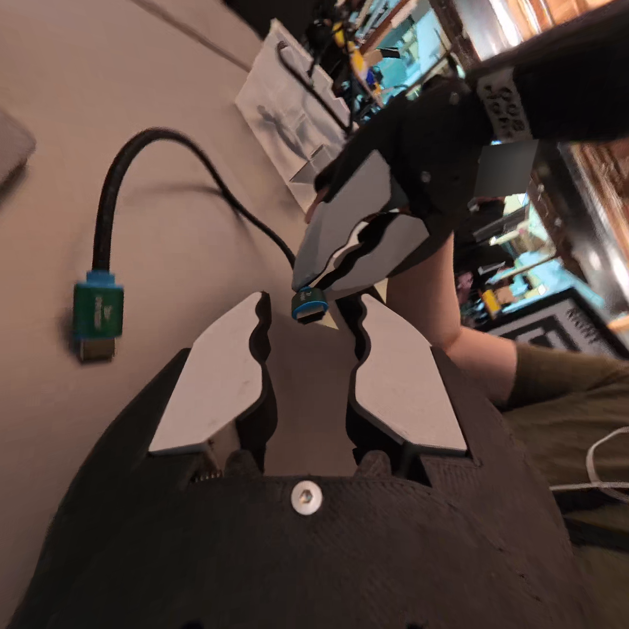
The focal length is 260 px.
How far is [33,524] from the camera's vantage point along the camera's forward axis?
9.9 cm

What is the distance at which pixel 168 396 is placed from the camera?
0.074m

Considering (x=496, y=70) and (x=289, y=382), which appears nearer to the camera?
(x=496, y=70)

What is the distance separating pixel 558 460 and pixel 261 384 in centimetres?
33.9

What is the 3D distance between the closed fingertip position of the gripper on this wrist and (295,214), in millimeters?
270

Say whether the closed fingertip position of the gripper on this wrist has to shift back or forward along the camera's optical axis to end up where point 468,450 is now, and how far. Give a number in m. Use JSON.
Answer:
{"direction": "back", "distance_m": 0.082}

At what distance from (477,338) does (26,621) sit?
41.7cm

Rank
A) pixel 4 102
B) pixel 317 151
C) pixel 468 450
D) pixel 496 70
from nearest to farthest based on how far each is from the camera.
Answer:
pixel 468 450 < pixel 496 70 < pixel 4 102 < pixel 317 151

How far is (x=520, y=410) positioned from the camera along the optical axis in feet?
1.080

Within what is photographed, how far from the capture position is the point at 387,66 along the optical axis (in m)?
4.818

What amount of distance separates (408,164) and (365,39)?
19.662 feet

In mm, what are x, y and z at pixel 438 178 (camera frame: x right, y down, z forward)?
(75, -83, 161)

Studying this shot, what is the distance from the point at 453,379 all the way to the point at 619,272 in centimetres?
714.3

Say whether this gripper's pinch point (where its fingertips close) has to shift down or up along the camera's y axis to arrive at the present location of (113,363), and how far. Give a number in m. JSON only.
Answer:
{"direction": "down", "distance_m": 0.035}

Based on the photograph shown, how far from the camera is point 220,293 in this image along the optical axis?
214 millimetres

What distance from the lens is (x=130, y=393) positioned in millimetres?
139

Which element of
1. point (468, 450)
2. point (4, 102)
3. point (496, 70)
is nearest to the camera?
point (468, 450)

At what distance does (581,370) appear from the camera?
31.4cm

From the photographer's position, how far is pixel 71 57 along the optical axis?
0.199 m

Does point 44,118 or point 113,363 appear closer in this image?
point 113,363

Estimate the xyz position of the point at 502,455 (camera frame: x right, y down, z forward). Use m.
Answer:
(0.043, 0.032, 0.060)

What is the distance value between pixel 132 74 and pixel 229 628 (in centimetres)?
36.8

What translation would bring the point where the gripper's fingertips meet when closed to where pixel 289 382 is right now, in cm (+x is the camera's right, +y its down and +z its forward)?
(-2.1, 6.8, 8.5)

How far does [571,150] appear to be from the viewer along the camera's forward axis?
428.7 centimetres

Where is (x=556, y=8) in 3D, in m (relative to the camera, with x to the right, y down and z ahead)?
(3.527, -4.464, 3.852)

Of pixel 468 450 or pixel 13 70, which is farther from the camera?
pixel 13 70

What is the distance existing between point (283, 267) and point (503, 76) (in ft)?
0.730
